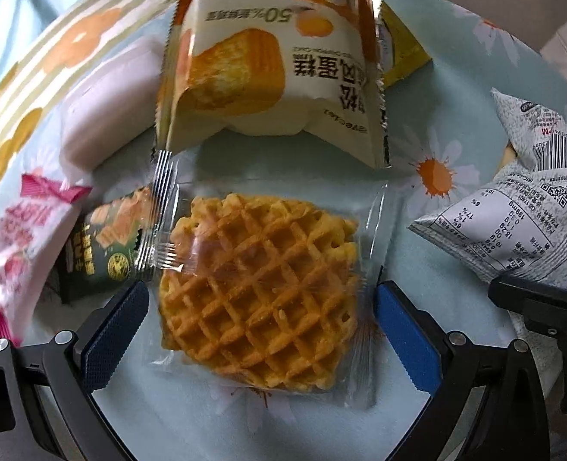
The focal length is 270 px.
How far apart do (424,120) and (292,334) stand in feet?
0.43

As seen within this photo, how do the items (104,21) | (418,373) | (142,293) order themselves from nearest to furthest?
1. (418,373)
2. (142,293)
3. (104,21)

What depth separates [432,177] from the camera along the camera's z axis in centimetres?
12.1

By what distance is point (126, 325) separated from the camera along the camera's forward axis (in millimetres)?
81

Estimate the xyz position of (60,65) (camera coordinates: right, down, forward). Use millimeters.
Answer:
(-631, -459, 434)

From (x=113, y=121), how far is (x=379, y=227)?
0.17 metres

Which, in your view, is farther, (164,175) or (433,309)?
(164,175)

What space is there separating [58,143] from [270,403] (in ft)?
0.80

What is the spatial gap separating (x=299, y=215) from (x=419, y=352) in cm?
6.7

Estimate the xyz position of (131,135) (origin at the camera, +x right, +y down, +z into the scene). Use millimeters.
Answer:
(-100, -62, 146)

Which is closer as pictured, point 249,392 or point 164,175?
point 249,392

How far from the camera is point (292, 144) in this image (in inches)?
5.22

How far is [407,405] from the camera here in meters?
0.09

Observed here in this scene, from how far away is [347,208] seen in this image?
12.1 cm

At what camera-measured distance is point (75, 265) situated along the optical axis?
12.4 cm

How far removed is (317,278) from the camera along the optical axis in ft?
0.32

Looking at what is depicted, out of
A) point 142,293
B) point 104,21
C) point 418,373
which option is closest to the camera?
point 418,373

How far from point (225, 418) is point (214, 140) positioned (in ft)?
0.47

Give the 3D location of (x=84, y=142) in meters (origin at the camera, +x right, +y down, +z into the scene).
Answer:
(-0.130, -0.056, 0.130)

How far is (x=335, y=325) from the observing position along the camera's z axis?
9.3 centimetres

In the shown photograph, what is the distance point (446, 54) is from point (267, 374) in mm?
205

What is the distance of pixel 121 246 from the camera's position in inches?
4.87

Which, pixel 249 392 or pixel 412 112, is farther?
pixel 412 112
